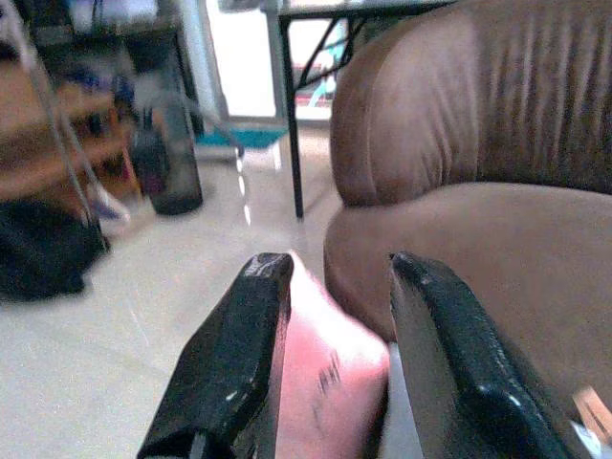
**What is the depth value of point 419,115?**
Approx. 70.6 cm.

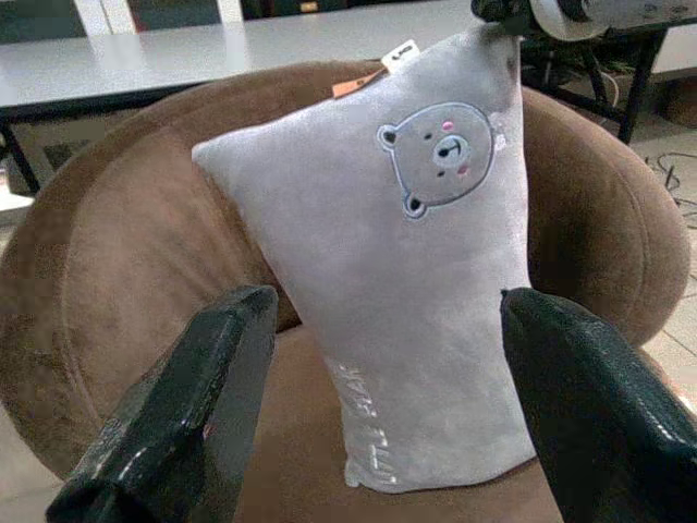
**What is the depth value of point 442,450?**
Approx. 42.2 cm.

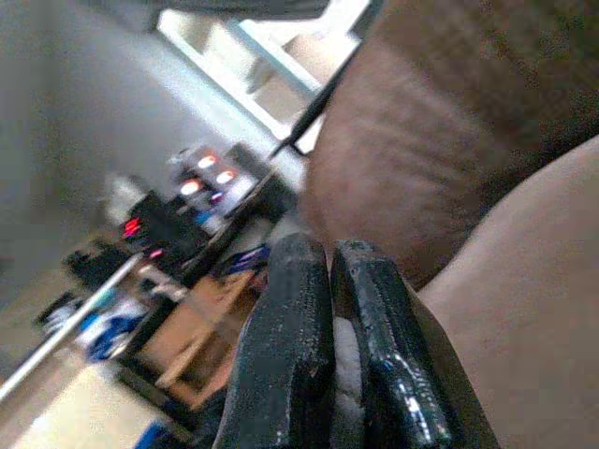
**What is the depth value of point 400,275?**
Approx. 7.2 cm.

